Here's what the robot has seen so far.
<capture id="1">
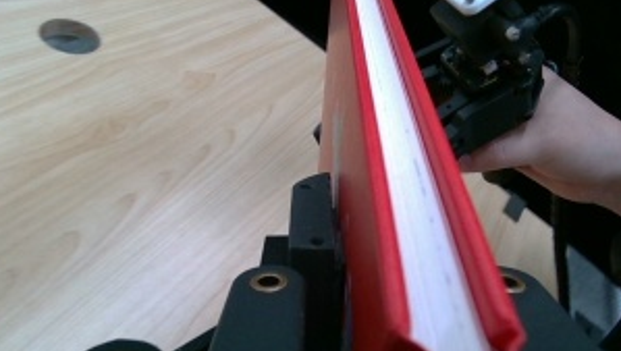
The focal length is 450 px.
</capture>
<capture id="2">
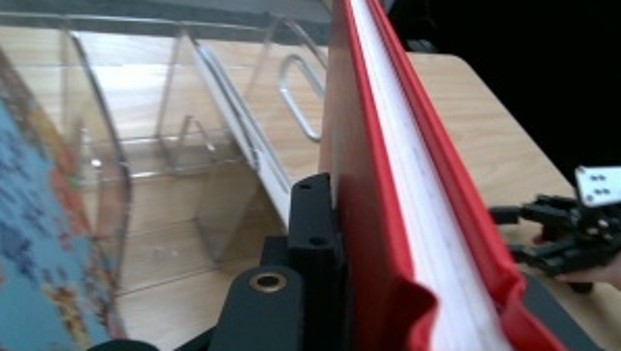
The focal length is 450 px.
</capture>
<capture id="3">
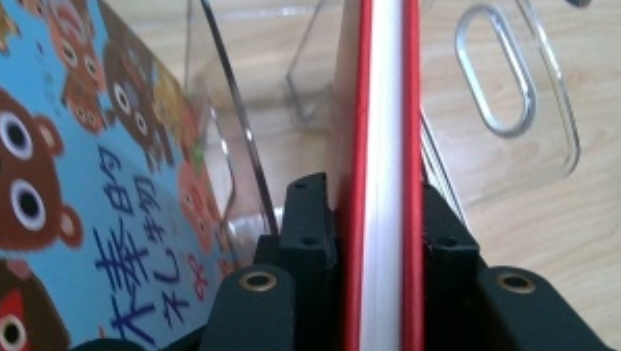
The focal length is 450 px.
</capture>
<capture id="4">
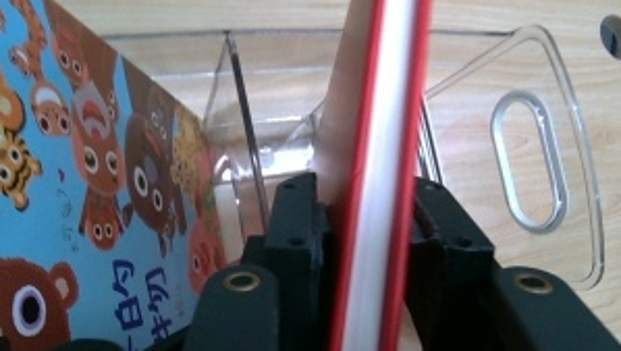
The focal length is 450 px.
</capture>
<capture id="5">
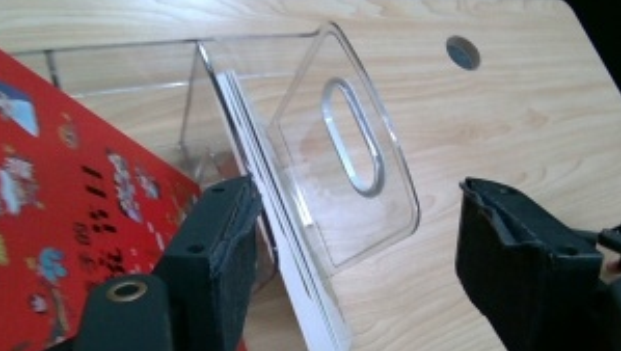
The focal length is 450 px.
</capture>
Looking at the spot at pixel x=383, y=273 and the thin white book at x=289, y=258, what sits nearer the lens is the thin white book at x=289, y=258.
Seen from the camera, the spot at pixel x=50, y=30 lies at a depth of 38.2 cm.
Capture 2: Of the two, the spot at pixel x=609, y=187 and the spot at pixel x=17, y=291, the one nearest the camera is the spot at pixel x=17, y=291.
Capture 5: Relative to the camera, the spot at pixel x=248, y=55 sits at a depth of 29.0 cm.
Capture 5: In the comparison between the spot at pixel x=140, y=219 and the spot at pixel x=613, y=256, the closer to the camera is the spot at pixel x=140, y=219.
